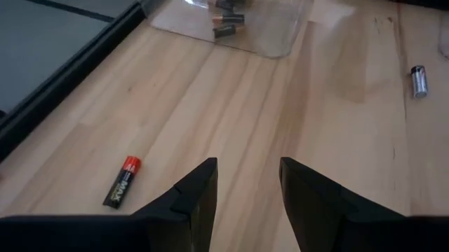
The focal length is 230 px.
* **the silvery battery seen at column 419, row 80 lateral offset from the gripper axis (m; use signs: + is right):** +0.231
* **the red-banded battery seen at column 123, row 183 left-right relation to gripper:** left
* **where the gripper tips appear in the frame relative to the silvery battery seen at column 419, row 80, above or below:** below
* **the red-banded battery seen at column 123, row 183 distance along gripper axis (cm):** 7.7
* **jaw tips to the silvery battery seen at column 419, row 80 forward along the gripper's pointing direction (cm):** 18.9
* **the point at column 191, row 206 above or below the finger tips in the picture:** below
